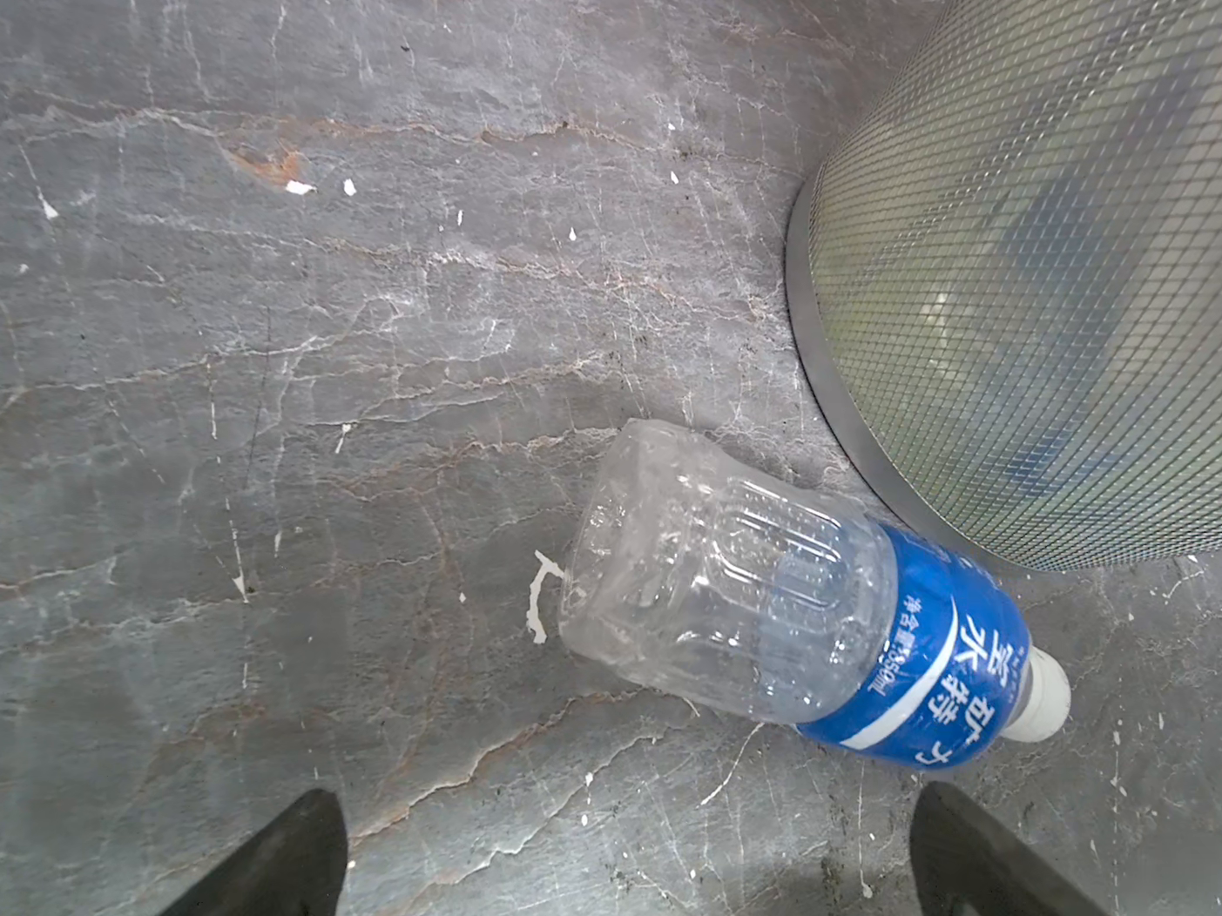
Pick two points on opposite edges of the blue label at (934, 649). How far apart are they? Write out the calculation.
Real span ≈ 5.5 cm
Opposite edges: (889, 758), (971, 562)
Apparent span = √((971 - 889)² + (758 - 562)²) = 212 px
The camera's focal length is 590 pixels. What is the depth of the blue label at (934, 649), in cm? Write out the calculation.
Depth = focal length × real span / apparent span = 590 × 5.5 / 212 = 15.3 cm
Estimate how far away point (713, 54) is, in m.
0.269
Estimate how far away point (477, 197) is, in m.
0.201
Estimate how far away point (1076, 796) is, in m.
0.241
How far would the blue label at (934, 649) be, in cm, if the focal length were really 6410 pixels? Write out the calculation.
Depth = focal length × real span / apparent span = 6410 × 5.5 / 212 = 166.3 cm
